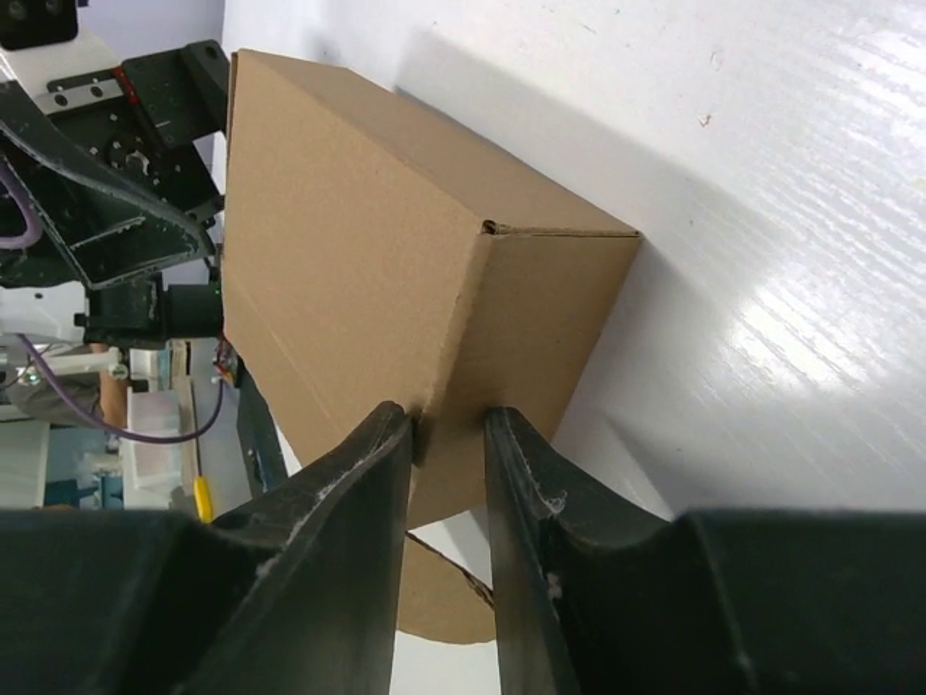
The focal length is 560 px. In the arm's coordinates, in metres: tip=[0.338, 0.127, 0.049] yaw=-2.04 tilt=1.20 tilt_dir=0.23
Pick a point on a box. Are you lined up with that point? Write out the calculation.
Box: at (347, 246)
Going straight down, the gripper lands at: (457, 425)
Error right in the image: about -0.037 m
Error up in the image: about 0.050 m
Image right, in the arm's axes = (cos(yaw), sin(yaw)) = (cos(-2.04), sin(-2.04)) = (-0.452, -0.892)
Image up, in the arm's axes = (-sin(yaw), cos(yaw)) = (0.892, -0.452)
Move = error right * image right + error up * image up = -0.037 * (-0.452, -0.892) + 0.050 * (0.892, -0.452) = (0.061, 0.010) m
Target = tip + move = (0.338, 0.127) + (0.061, 0.010) = (0.399, 0.137) m
Distance to move = sqrt(0.061^2 + 0.010^2) = 0.062 m
Lined up (within 0.02 m)? 0.062 >= 0.02, so no
